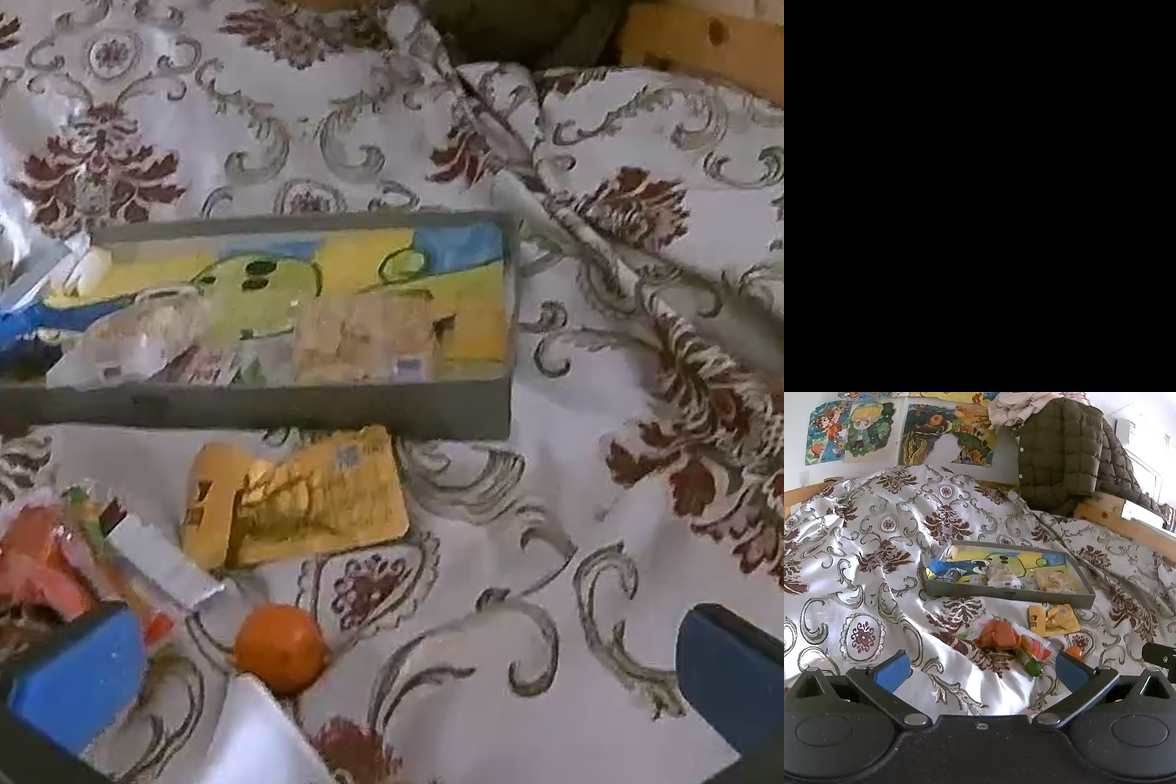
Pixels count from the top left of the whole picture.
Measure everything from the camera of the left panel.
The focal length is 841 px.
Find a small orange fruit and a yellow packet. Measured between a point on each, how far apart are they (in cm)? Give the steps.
Small orange fruit: pixel (280, 645), depth ≈ 28.7 cm
Yellow packet: pixel (299, 499), depth ≈ 37.2 cm
Offset across the image ≈ 4.4 cm
Depth offset = 37.2 − 28.7 = 8.5 cm
Distance = √(offset across the image² + depth offset²) = √(4.4² + 8.5²) = 9.6 cm
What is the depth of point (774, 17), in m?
0.620
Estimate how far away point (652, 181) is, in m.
0.591
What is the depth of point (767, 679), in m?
0.097
